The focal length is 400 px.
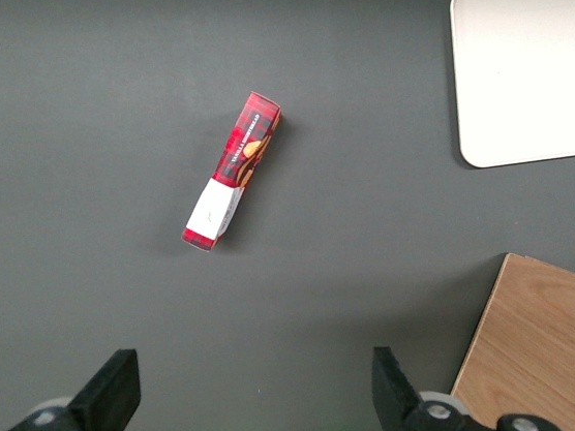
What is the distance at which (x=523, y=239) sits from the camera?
2.044ft

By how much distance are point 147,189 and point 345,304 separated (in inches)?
13.99

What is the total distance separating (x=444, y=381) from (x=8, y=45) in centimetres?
84.4

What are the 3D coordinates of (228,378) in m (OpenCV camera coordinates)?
(-0.097, 0.266, 0.644)

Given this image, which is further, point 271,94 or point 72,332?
point 72,332

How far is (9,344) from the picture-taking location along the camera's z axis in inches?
24.94

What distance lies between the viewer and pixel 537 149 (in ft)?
1.987

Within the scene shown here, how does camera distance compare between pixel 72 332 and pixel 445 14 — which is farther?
pixel 72 332

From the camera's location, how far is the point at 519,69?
23.34 inches

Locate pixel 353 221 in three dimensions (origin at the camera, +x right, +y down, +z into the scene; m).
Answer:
(0.100, 0.010, 0.617)

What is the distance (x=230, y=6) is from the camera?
22.81 inches

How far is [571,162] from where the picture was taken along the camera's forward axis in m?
0.611

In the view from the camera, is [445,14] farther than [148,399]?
No

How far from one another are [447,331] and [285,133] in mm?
402

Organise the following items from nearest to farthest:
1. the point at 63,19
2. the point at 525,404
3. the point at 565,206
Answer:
the point at 525,404, the point at 63,19, the point at 565,206

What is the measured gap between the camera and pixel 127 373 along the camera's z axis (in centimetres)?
13.7

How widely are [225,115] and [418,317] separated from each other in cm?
43.4

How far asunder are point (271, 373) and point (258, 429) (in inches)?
4.00

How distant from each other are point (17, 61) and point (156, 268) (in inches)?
14.40

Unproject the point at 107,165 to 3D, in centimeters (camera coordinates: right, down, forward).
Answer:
(-27.3, -7.5, 60.3)

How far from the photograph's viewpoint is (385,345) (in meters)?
0.640

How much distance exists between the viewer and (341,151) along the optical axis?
60.5 centimetres

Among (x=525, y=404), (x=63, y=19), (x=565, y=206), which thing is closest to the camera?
(x=525, y=404)
